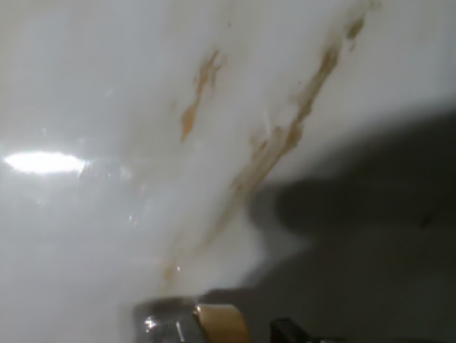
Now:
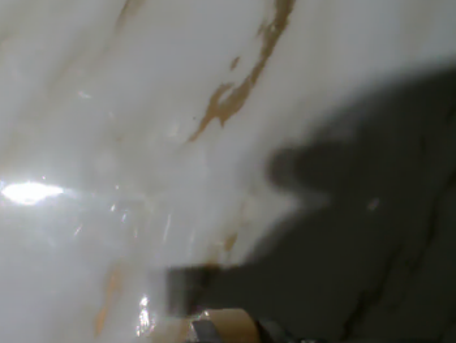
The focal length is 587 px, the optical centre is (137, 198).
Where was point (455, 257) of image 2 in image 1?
out of view
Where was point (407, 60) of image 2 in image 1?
out of view
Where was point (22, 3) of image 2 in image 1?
out of view
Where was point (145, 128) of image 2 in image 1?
out of view
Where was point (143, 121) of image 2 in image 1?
out of view
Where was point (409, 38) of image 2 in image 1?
out of view
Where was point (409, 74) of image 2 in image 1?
out of view
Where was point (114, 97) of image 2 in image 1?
out of view
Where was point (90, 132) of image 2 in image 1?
out of view
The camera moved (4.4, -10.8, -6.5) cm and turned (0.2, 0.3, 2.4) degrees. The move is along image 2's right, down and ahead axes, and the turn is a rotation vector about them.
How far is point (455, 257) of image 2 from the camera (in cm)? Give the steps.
Same point in image 1: out of view, so can't triangulate
Depth ≈ 34.6 cm
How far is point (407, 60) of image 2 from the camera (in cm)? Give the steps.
Same point in image 1: out of view, so can't triangulate
Depth ≈ 34.2 cm
